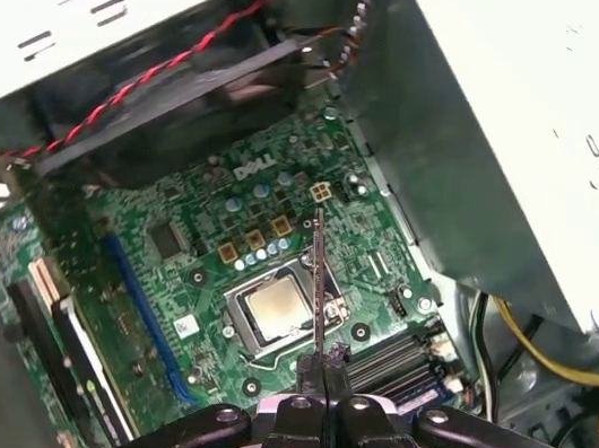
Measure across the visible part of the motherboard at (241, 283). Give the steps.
Physical span ≈ 24.9 cm
Endpoints: (14, 344), (404, 241)
Span in the image = √((404 - 14)² + (344 - 241)²) = 403 px
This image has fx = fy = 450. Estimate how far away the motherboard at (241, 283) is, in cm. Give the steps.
Distance from the camera = focal length · physical span / span in the image = 450 · 24.9 / 403 = 27.8 cm
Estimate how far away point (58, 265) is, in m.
0.205
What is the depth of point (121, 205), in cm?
27.7
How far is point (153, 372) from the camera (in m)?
0.243
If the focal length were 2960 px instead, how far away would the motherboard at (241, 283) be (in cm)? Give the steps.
Distance from the camera = focal length · physical span / span in the image = 2960 · 24.9 / 403 = 182.9 cm
